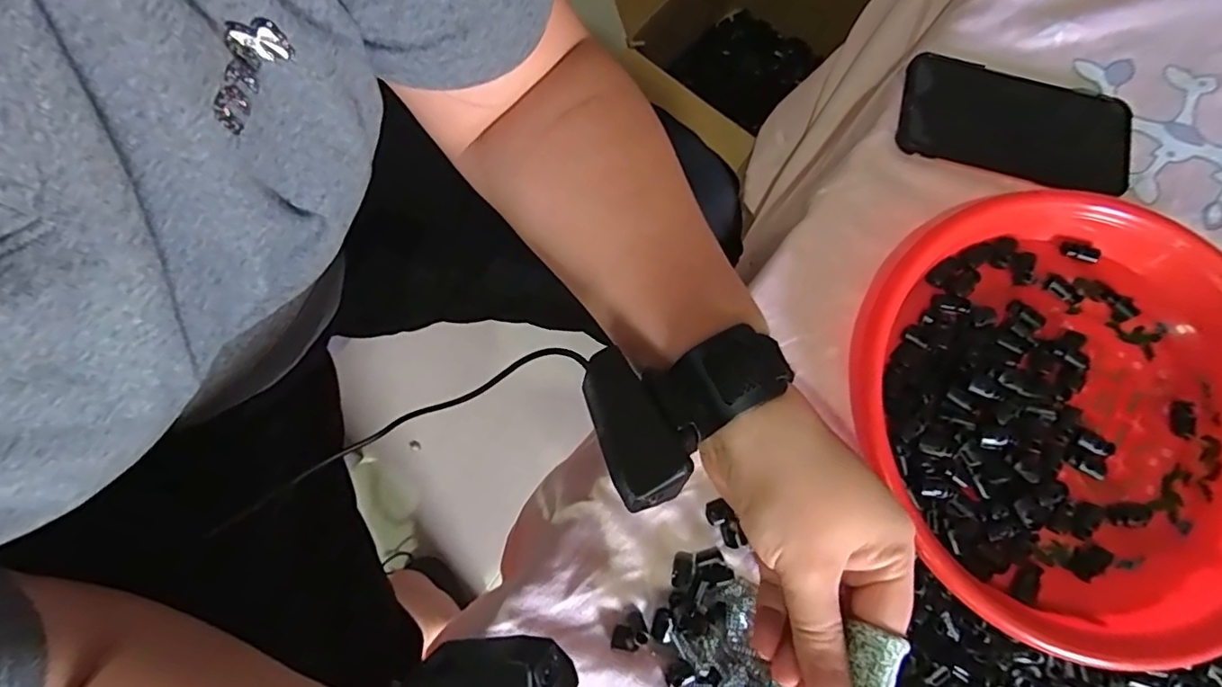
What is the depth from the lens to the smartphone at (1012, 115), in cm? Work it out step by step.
Opposite edges: (902, 99), (1130, 153)
Real span across the view ≈ 15.4 cm
Span in pixels = √((1130 - 902)² + (153 - 99)²) = 234 px
Focal length ≈ 570 px
Distance = focal length × real span / span in pixels = 570 × 15.4 / 234 = 37.5 cm
